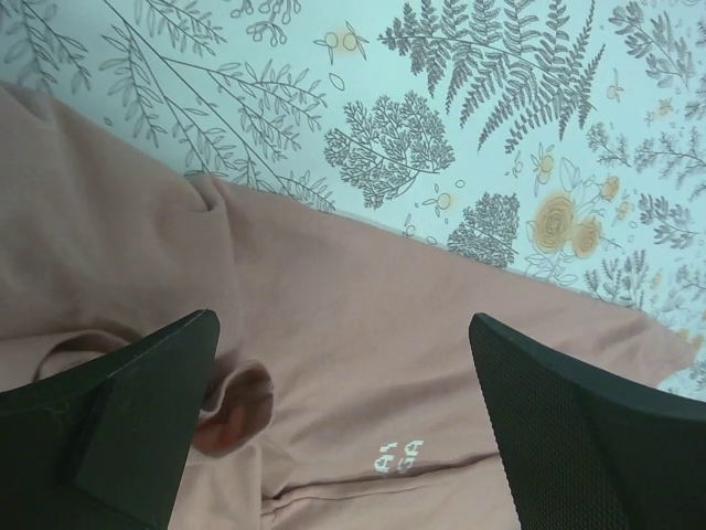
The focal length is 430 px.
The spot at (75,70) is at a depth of 0.15 m.
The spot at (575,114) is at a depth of 0.26 m.
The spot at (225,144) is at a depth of 0.18 m.
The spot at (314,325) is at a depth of 0.22 m.
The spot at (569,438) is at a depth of 0.08 m.
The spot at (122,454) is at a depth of 0.09 m.
